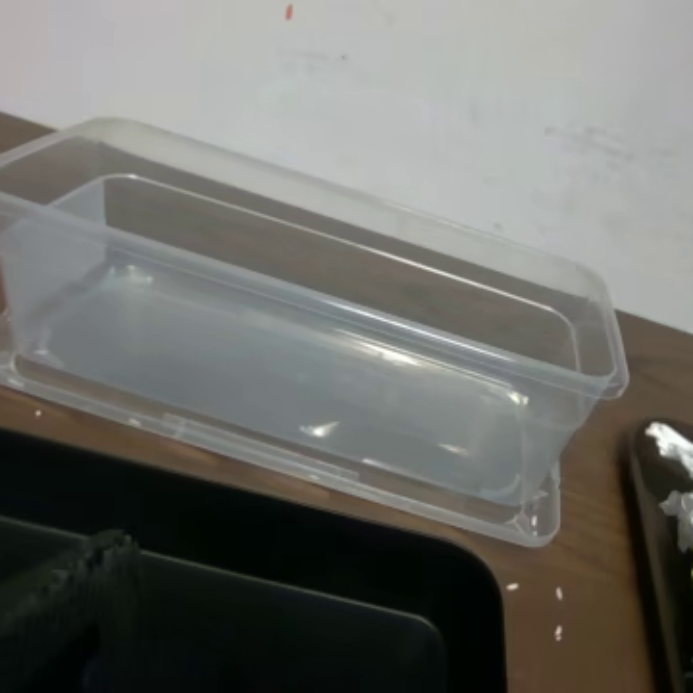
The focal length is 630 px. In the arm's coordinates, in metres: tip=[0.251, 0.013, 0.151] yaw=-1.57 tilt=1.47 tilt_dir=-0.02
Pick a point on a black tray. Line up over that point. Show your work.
Black tray: at (308, 599)
Where the gripper would land: below the image
Error right in the image ≈ -0.004 m
Error up in the image ≈ 0.105 m
Image right, in the arm's axes = (cos(yaw), sin(yaw)) = (cos(-1.57), sin(-1.57)) = (0.001, -1.000)
Image up, in the arm's axes = (-sin(yaw), cos(yaw)) = (1.000, 0.001)
Move = error right * image right + error up * image up = -0.004 * (0.001, -1.000) + 0.105 * (1.000, 0.001) = (0.105, 0.004) m
Target = tip + move = (0.251, 0.013) + (0.105, 0.004) = (0.356, 0.017) m
Distance to move = sqrt(0.105^2 + 0.004^2) = 0.105 m
Already lined up (within 0.02 m)? 0.105 >= 0.02, so no
